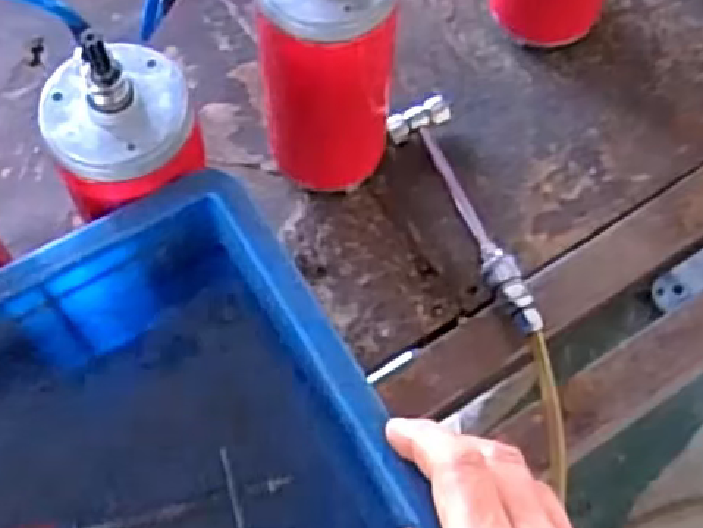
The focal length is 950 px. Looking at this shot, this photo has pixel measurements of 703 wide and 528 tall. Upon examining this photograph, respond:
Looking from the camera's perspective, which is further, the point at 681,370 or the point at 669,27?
the point at 669,27

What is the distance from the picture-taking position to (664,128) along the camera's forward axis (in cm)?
64.2

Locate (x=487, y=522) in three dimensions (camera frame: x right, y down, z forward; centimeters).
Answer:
(5.0, 9.5, 35.1)

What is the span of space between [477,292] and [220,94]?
0.22 meters

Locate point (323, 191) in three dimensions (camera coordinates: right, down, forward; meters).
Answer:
(-0.018, -0.047, 0.620)

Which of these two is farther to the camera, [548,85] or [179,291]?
[548,85]

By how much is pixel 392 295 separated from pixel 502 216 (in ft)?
0.29

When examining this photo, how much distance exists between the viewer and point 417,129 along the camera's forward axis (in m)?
0.63

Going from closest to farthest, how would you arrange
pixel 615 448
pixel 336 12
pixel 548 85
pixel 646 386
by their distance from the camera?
pixel 336 12 < pixel 646 386 < pixel 548 85 < pixel 615 448

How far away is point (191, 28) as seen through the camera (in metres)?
0.67

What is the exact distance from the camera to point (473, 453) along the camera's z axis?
37.4cm

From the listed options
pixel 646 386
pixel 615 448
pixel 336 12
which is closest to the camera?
pixel 336 12

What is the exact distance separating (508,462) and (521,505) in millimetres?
22

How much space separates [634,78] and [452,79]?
0.402 ft

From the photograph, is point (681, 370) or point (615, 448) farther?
point (615, 448)

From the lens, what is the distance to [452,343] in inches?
22.96

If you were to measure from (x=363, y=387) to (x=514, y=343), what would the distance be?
0.612 ft

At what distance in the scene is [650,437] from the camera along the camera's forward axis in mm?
1314

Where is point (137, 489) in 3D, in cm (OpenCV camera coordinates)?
(-11.5, 12.1, 50.5)

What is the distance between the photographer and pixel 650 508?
130.6cm

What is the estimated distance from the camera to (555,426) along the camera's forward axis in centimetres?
55.3

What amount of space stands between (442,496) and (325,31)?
239 mm

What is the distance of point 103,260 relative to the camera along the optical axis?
1.503 feet
